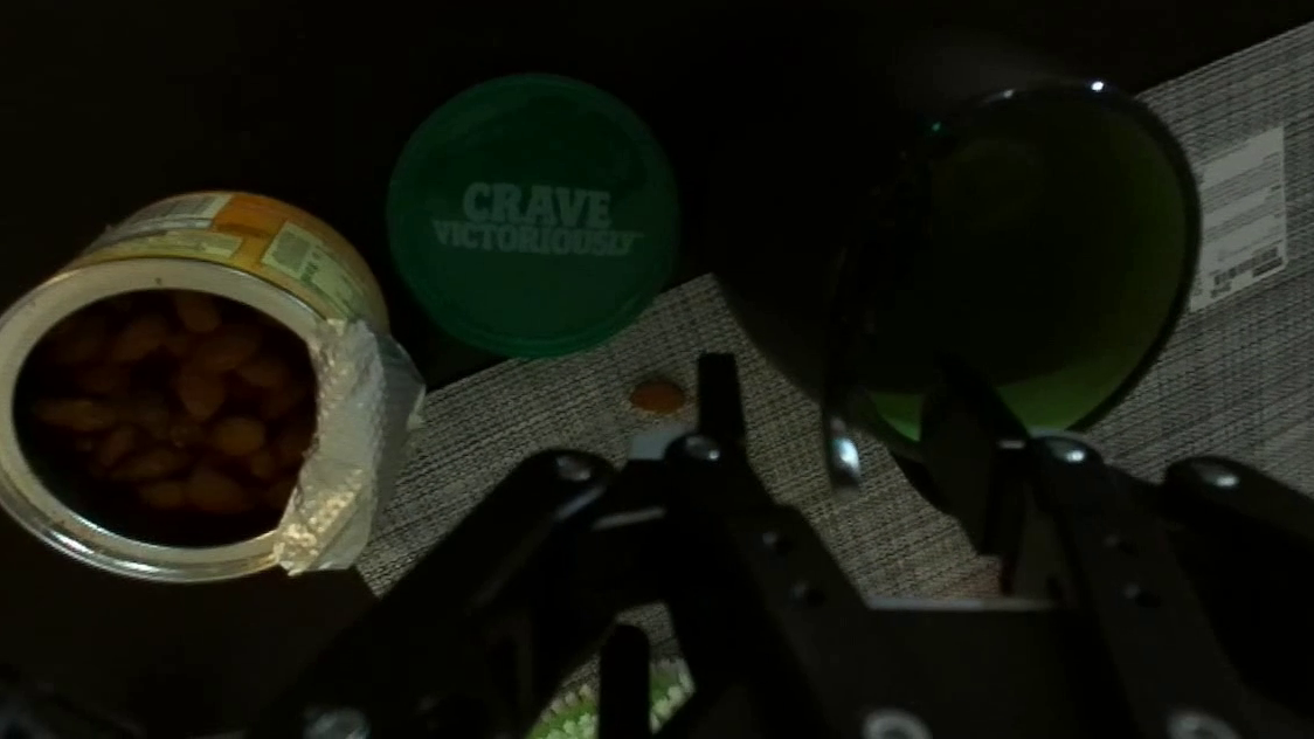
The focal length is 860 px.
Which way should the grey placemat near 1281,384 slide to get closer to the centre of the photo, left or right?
Left.

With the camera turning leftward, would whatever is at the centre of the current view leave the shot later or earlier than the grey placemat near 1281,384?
Later.

